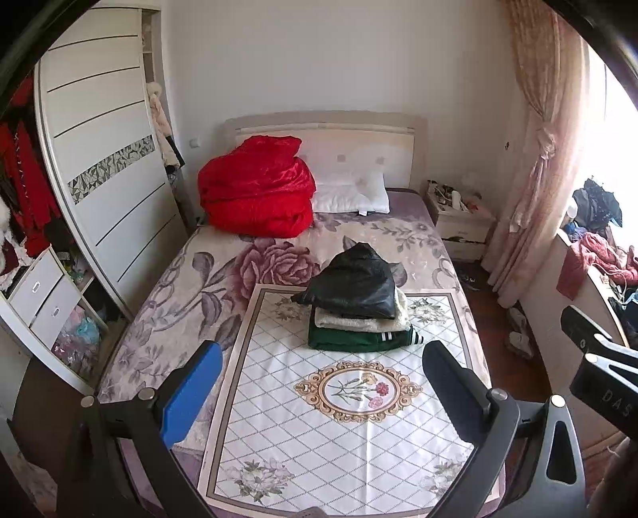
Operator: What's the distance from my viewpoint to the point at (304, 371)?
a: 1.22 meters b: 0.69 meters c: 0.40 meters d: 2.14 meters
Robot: b: 0.69 meters
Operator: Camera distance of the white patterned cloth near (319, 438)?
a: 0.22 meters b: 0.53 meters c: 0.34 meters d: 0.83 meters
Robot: b: 0.53 meters
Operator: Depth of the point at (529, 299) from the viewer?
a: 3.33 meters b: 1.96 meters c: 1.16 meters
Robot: c: 1.16 meters
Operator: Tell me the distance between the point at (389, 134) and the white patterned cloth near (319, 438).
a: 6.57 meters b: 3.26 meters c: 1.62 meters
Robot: c: 1.62 meters
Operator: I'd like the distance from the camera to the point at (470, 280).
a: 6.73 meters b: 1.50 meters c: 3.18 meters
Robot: b: 1.50 meters
